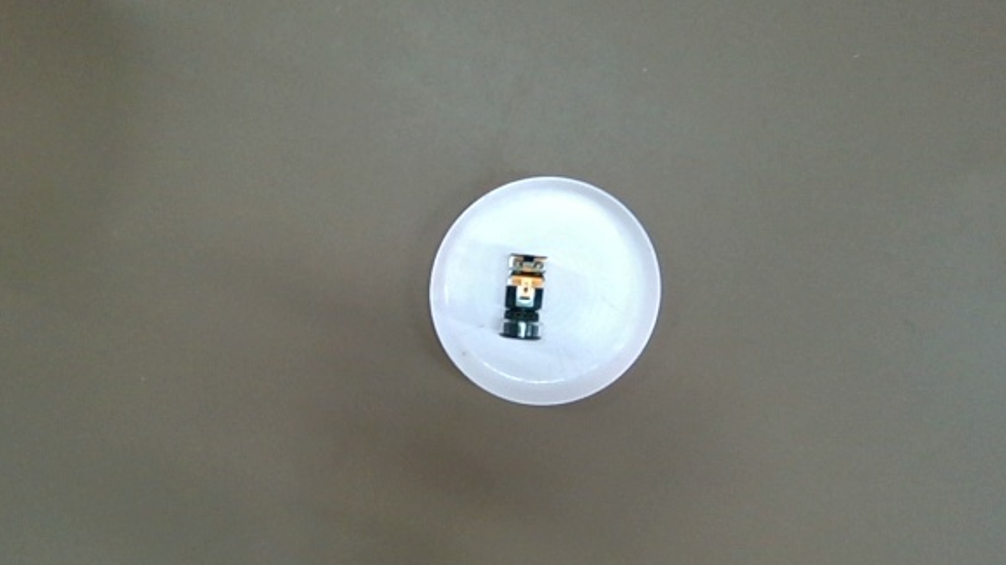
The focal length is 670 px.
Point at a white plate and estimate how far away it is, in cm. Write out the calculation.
Pixel: (599, 309)
Endpoints: (430, 291), (658, 291)
Apparent size = 658 − 430 = 228 px
Real size ≈ 18.3 cm
Depth = focal length × real size / apparent size = 670 × 18.3 / 228 = 53.8 cm
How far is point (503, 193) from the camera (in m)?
0.53
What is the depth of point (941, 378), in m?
0.56
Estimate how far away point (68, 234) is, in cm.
55.6
